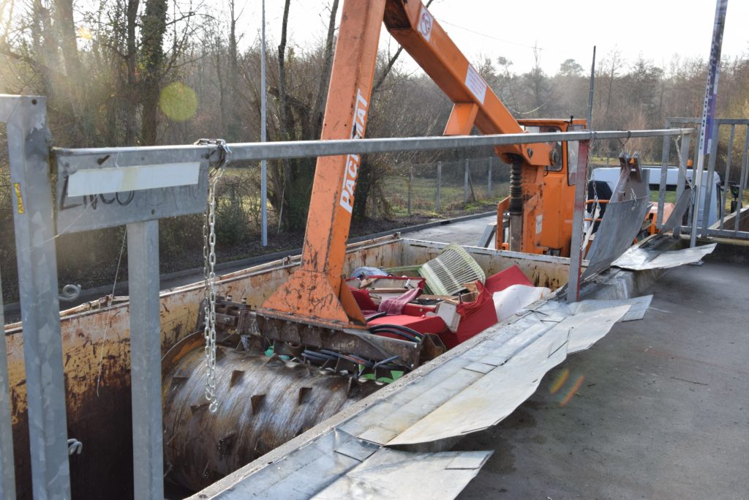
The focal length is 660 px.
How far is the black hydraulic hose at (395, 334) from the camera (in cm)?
439.1
